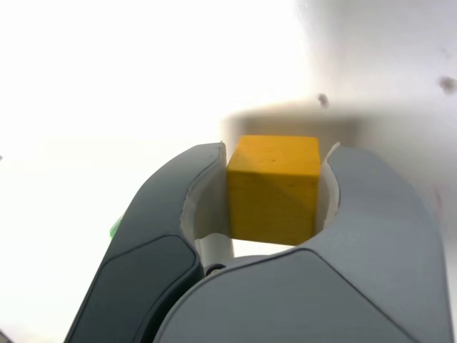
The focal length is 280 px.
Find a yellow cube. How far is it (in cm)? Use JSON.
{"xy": [273, 171], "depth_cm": 11.3}
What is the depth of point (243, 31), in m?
0.142
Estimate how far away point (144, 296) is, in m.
0.062
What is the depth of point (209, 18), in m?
0.143
